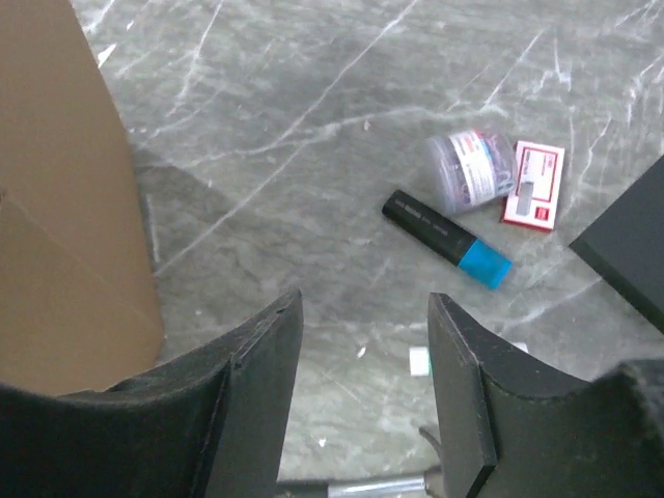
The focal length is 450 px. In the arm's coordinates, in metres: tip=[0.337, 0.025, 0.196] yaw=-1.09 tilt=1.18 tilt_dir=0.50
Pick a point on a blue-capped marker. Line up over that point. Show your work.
Blue-capped marker: at (458, 246)
Going straight down, the gripper lands at: (390, 351)
Offset right in the picture ≈ 0.051 m
Offset up in the picture ≈ 0.075 m
Picture right, in the arm's axes = (cos(yaw), sin(yaw)) = (cos(-1.09), sin(-1.09)) = (0.462, -0.887)
Picture up, in the arm's axes = (-sin(yaw), cos(yaw)) = (0.887, 0.462)
Move = offset right · picture right + offset up · picture up = 0.051 · (0.462, -0.887) + 0.075 · (0.887, 0.462) = (0.090, -0.011) m
Target = tip + move = (0.337, 0.025) + (0.090, -0.011) = (0.427, 0.014) m
Length of the move = √(0.090² + (-0.011)²) = 0.091 m
Lined up to begin with (within 0.02 m)? 0.091 ≥ 0.02, so no
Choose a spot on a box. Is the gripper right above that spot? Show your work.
Box: at (531, 202)
Going straight down, the gripper lands at: (390, 351)
Offset right in the picture ≈ 0.109 m
Offset up in the picture ≈ 0.109 m
Picture right, in the arm's axes = (cos(yaw), sin(yaw)) = (cos(-1.09), sin(-1.09)) = (0.462, -0.887)
Picture up, in the arm's axes = (-sin(yaw), cos(yaw)) = (0.887, 0.462)
Move = offset right · picture right + offset up · picture up = 0.109 · (0.462, -0.887) + 0.109 · (0.887, 0.462) = (0.147, -0.046) m
Target = tip + move = (0.337, 0.025) + (0.147, -0.046) = (0.484, -0.021) m
Length of the move = √(0.147² + (-0.046)²) = 0.154 m
Lined up (within 0.02 m)? 0.154 ≥ 0.02, so no
